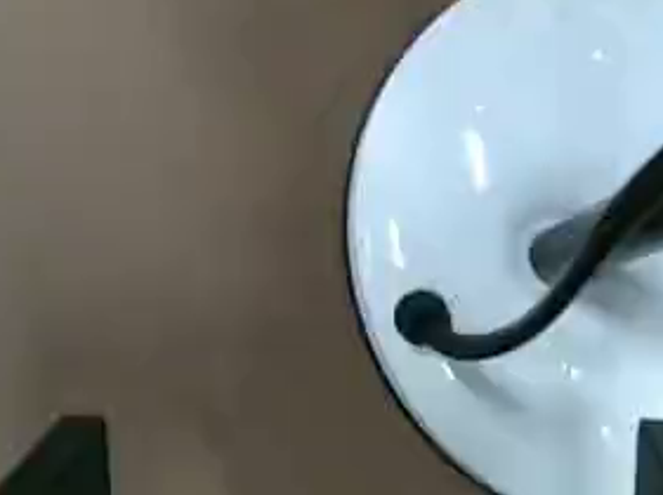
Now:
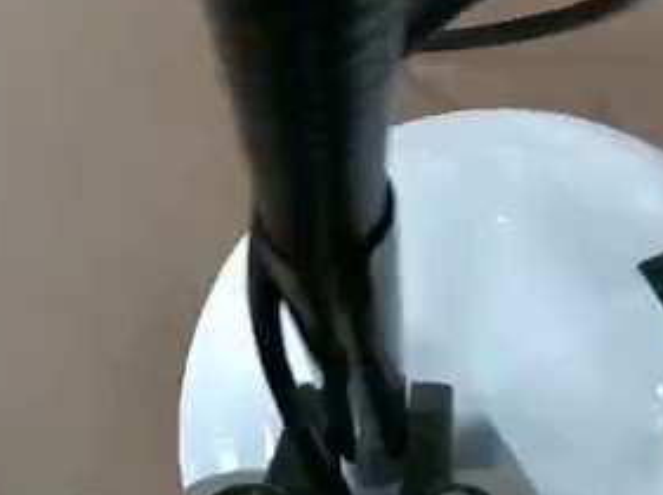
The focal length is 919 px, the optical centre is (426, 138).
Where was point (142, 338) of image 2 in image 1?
[306, 112]
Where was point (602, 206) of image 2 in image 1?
out of view
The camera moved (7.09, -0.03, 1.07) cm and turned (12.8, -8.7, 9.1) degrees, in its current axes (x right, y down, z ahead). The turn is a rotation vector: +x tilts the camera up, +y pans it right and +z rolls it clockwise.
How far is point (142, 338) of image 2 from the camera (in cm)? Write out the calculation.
Match in image 1: (306, 112)
Lens distortion: small
With the camera's turn undone = (306, 112) rotated by (-12.8, 8.7, -9.1) degrees = (459, 327)
Disparity in x = 459 - 142 = 317 px
Pixels from centre = 459 - 426 = 33 px
Depth = (focal length × move right - pixels from centre × move ahead) / disparity = (919 × 7.09 - 33 × 1.07) / 317 = (6515.71 - 35.31) / 317 = 6480.4 / 317 = 20.4 cm
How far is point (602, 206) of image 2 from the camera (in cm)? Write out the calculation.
Match in image 1: out of view, so can't triangulate
Depth ≈ 21.3 cm
